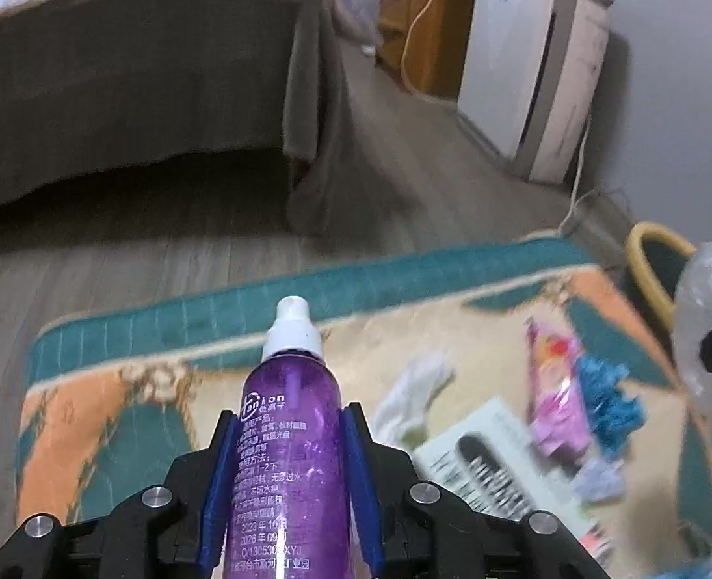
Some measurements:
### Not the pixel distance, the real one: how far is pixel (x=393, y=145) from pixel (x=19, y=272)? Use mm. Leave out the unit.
952

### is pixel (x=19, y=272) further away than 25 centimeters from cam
Yes

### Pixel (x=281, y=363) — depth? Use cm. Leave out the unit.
11.2

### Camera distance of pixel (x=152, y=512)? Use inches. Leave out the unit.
2.3

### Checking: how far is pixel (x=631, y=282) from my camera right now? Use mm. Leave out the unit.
378

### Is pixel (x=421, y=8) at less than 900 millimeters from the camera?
No

